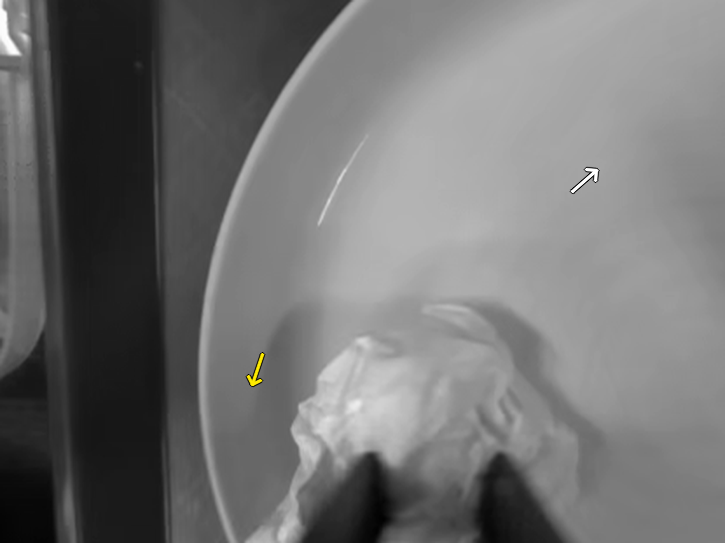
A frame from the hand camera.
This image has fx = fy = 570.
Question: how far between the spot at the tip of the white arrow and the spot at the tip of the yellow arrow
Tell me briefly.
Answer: 7.8 cm or so.

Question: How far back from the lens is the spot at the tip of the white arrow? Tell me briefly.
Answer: Around 10.5 cm.

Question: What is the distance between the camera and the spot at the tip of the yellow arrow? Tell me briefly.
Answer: It's roughly 11.0 cm from the lens.

